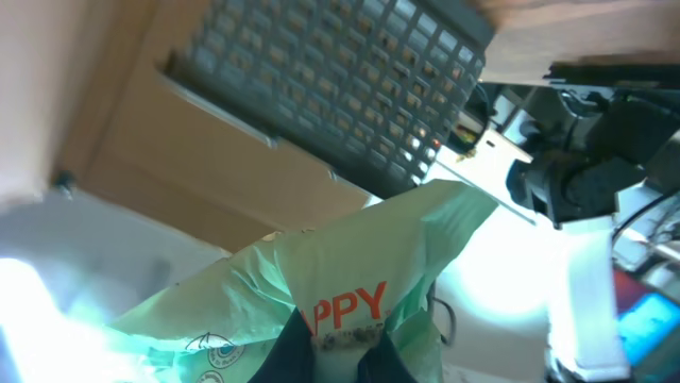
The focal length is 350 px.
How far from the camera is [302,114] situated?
0.438 m

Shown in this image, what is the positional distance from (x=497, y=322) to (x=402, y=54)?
274.5 cm

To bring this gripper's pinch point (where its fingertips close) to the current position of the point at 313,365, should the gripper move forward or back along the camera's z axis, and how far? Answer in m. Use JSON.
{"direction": "back", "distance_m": 0.022}

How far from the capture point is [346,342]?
7.4 cm

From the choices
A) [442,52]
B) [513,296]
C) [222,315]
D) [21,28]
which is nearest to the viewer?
[222,315]

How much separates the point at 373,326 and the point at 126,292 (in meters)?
2.993

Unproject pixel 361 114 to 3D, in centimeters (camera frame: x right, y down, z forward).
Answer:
(3.3, -10.0, 45.6)

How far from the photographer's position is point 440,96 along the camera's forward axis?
474 millimetres

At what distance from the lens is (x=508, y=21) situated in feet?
1.413

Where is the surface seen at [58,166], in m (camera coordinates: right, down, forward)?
(-0.698, -0.060, 0.857)

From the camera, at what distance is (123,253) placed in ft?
7.987

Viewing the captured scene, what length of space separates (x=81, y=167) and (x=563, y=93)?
104.0cm

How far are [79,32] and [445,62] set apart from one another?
2.287ft

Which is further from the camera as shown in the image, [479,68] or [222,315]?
[479,68]

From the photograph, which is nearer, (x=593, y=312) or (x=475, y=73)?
(x=593, y=312)

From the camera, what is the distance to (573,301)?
36.7 centimetres

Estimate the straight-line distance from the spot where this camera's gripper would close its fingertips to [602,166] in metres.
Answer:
0.354

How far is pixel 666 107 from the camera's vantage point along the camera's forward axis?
0.320 m

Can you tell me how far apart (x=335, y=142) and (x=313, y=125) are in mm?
36

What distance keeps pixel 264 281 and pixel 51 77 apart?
812 mm

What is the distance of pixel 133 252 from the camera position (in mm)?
2442

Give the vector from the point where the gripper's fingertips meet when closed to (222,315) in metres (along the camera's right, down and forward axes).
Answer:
(-0.044, 0.013, 0.038)

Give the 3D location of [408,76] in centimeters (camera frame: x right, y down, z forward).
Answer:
(9.5, -15.1, 45.5)

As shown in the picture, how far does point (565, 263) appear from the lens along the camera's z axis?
360 millimetres

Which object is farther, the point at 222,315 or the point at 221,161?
the point at 221,161

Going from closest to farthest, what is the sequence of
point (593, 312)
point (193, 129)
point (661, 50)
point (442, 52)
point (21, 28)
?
point (661, 50) → point (593, 312) → point (442, 52) → point (21, 28) → point (193, 129)

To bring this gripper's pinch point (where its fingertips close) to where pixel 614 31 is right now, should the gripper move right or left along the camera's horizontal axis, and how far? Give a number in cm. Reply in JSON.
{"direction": "right", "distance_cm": 26.5}
